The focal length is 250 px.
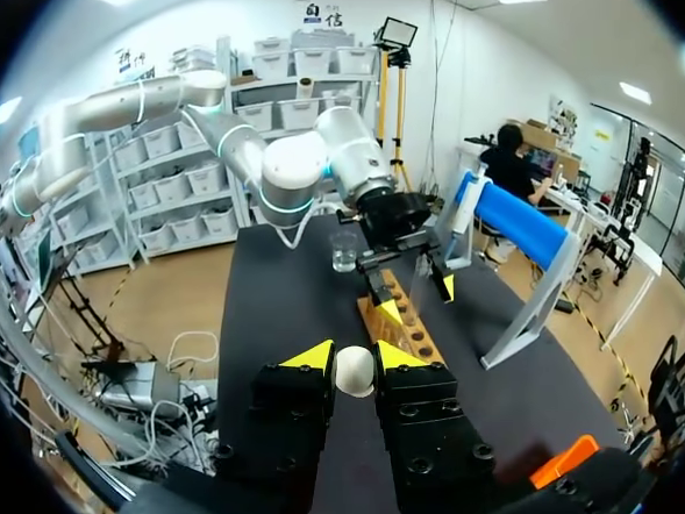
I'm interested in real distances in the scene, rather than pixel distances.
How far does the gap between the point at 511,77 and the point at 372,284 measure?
146.19 inches

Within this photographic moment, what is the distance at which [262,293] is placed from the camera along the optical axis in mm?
559

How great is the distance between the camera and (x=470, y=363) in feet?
1.246

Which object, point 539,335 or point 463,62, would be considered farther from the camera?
point 463,62

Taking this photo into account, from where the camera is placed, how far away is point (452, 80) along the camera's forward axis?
204.6cm

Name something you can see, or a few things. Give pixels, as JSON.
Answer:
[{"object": "clear beaker", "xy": [345, 254]}, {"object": "small white round stopper", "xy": [354, 375]}]

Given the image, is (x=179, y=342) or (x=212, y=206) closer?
(x=179, y=342)

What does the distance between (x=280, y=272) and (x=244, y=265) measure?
118 mm

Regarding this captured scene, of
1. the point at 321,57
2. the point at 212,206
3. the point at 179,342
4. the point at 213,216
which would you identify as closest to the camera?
the point at 179,342

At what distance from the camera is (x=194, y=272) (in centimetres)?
183.1

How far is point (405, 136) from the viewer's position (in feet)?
7.743

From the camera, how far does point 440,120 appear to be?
232.0 centimetres

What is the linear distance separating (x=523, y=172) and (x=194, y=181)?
7.942 feet

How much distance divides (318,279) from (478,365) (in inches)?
16.08

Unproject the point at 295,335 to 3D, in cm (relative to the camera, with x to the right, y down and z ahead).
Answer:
(-9.3, 15.4, 46.2)

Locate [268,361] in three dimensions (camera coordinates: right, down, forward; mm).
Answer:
(-140, 193, 413)

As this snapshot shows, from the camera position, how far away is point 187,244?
1958mm

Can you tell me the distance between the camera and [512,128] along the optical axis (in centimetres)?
118.3
